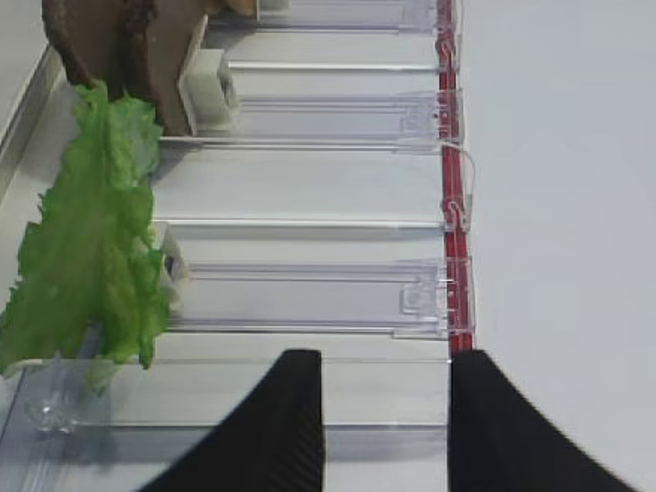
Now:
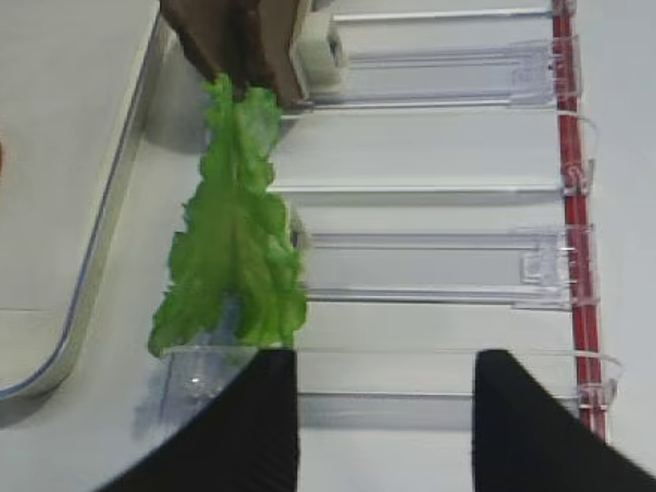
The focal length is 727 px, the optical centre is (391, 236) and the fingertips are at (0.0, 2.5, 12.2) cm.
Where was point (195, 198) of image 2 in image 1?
[54, 188]
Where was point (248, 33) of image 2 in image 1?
[134, 56]
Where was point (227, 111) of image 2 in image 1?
[100, 111]
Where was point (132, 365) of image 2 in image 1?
out of view
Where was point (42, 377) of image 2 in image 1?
out of view
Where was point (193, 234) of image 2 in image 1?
[49, 226]
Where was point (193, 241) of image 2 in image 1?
[49, 235]
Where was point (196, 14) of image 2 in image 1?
[81, 36]
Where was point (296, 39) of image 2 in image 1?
[185, 72]
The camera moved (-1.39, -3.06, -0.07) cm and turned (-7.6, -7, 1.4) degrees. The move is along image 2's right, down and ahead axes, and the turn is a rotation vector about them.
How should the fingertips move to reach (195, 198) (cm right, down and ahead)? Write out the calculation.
In image 1: (54, 188)
Lens distortion: small
With the camera's turn undone = (54, 188) rotated by (7.6, 7, -1.4) degrees = (150, 101)
Disparity in y = 101 − 198 = -97 px
Pixels from centre = 101 − 236 = -135 px
Depth = (focal length × move down − pixels from centre × move ahead) ÷ disparity = (727 × (-3.06) − (-135) × (-0.07)) ÷ (-97) = (-2224.62 − 9.45) ÷ (-97) = -2234.07 ÷ (-97) = 23.0 cm
Right of the camera = (x − centre x) × depth ÷ focal length = (195 − 391) × 23.0 ÷ 727 = -6.2 cm
Down from the camera = (y − centre y) × depth ÷ focal length = (198 − 236) × 23.0 ÷ 727 = -1.2 cm
Offset = (right, down, depth) − fingertips = (-6.2, -1.2, 23.0) − (0.0, 2.5, 12.2) = (-6.2, -3.7, 10.8) cm
Is that point where the fingertips would close? no
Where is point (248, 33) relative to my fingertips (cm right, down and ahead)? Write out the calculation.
In image 1: (134, 56)
Lens distortion: small
With the camera's turn undone = (134, 56) rotated by (7.6, 7, -1.4) degrees = (216, -37)
Disparity in y = -37 − 33 = -70 px
Pixels from centre = -37 − 236 = -273 px
Depth = (focal length × move down − pixels from centre × move ahead) ÷ disparity = (727 × (-3.06) − (-273) × (-0.07)) ÷ (-70) = (-2224.62 − 19.11) ÷ (-70) = -2243.73 ÷ (-70) = 32.1 cm
Right of the camera = (x − centre x) × depth ÷ focal length = (248 − 391) × 32.1 ÷ 727 = -6.3 cm
Down from the camera = (y − centre y) × depth ÷ focal length = (33 − 236) × 32.1 ÷ 727 = -9.0 cm
Offset = (right, down, depth) − fingertips = (-6.3, -9.0, 32.1) − (0.0, 2.5, 12.2) = (-6.3, -11.5, 19.9) cm
Is that point where the fingertips would close? no
